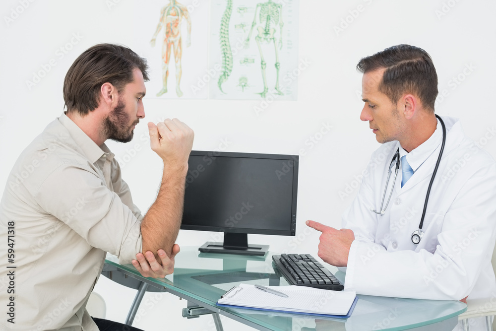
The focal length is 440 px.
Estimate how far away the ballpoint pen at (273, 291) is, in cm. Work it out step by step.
Edges: (254, 285), (288, 296)
True span parallel to the image plane ≈ 10.4 cm
Apparent span = √((288 - 254)² + (296 - 285)²) = 36 px
Distance = focal length × true span / apparent span = 440 × 10.4 / 36 = 127.1 cm
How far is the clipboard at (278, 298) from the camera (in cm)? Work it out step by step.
Edges: (225, 292), (354, 305)
True span parallel to the image plane ≈ 35.6 cm
Apparent span = √((354 - 225)² + (305 - 292)²) = 130 px
Distance = focal length × true span / apparent span = 440 × 35.6 / 130 = 120.5 cm
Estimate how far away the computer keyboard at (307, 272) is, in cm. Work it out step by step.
Edges: (272, 256), (343, 289)
True span parallel to the image plane ≈ 27.0 cm
Apparent span = √((343 - 272)² + (289 - 256)²) = 78 px
Distance = focal length × true span / apparent span = 440 × 27.0 / 78 = 152.3 cm
